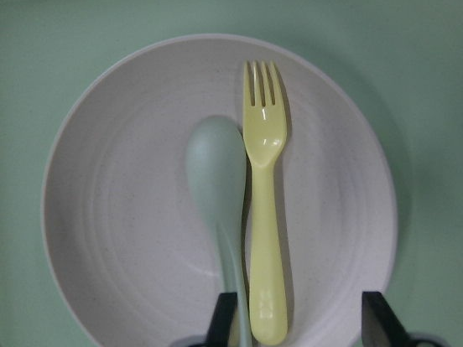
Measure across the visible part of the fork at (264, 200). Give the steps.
True size ~ 15.8 cm
Endpoints: (264, 62), (265, 344)
Size in the image = sqrt((265 - 264)**2 + (344 - 62)**2) = 282 px
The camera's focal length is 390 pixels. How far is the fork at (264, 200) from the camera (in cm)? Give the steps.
Depth = focal length * true size / size in the image = 390 * 15.8 / 282 = 21.9 cm
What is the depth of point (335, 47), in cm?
22.0
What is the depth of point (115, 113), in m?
0.23
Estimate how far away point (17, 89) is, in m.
0.25
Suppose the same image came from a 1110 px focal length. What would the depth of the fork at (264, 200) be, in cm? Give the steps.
Depth = focal length * true size / size in the image = 1110 * 15.8 / 282 = 62.2 cm
